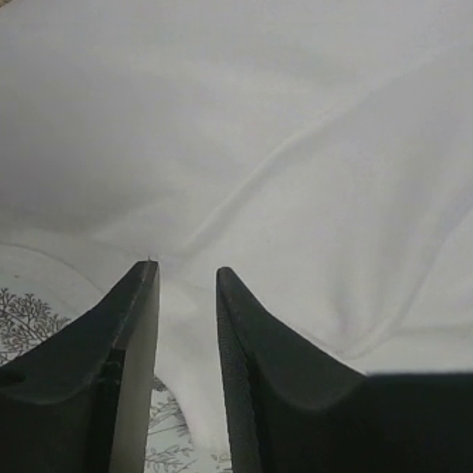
**Still short of the white cloth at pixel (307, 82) after the jaws advance 130mm straight ahead? Return a boolean.**
false

**How far must the arm move sideways so the gripper is aligned with the white cloth? Measure in mm. Use a full sentence.**
In the left-right direction, the white cloth is displaced from the claw by 42mm right.

